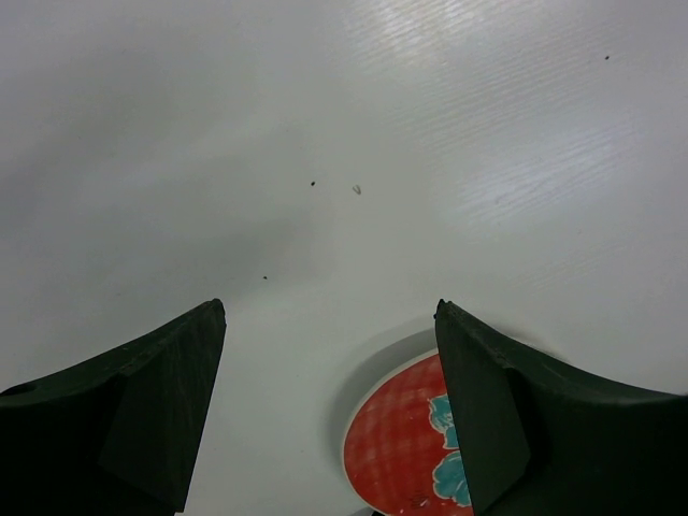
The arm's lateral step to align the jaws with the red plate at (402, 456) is six centimetres right.
